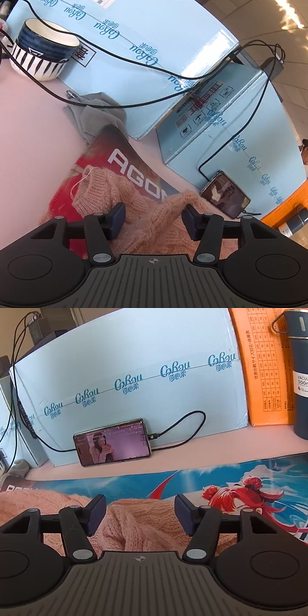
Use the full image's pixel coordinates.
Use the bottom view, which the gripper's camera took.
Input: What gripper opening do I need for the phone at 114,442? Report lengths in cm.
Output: 7.2 cm
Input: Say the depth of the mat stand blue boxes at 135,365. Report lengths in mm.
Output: 316 mm
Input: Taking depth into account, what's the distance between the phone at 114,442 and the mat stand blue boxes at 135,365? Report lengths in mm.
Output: 150 mm
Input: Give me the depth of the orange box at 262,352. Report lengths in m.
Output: 0.259 m
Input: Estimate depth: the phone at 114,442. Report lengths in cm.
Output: 37.3 cm
